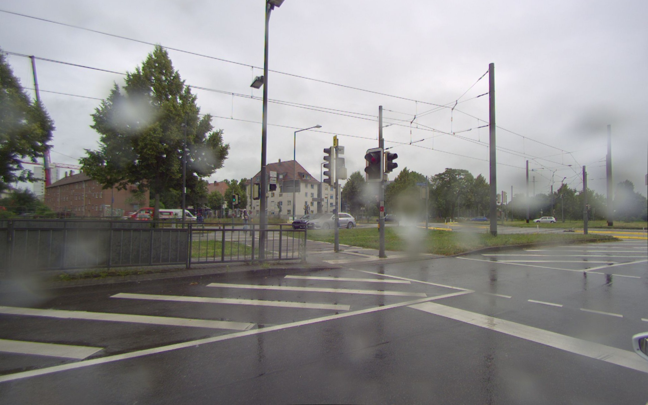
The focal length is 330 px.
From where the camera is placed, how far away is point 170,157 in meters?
26.9

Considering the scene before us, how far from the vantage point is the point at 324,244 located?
44.0 ft

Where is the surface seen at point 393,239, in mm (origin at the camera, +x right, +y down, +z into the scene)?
(3060, 1510, 15186)

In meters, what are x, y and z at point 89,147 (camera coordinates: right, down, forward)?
(-18.62, -4.29, 26.08)

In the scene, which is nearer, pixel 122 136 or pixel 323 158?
pixel 323 158

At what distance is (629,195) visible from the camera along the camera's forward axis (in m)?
71.0

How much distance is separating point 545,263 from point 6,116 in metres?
30.4

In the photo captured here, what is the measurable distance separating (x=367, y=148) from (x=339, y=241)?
236 inches

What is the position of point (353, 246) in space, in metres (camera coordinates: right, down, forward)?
(1.01, 1.52, 12.56)

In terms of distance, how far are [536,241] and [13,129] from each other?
3166cm

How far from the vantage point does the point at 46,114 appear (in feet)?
79.9

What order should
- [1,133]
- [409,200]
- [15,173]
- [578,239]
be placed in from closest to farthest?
[578,239] < [1,133] < [15,173] < [409,200]

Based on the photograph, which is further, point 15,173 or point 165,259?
point 15,173

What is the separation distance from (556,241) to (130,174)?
2839cm

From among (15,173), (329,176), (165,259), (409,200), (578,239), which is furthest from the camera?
(409,200)

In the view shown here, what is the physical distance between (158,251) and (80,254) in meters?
1.29

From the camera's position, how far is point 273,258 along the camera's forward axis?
8229mm

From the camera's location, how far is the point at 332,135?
12338 mm

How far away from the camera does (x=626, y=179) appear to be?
238ft

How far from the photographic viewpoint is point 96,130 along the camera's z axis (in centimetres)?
2615

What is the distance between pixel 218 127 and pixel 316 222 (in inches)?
517

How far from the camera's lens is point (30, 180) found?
80.7 ft

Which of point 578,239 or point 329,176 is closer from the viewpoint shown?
point 329,176
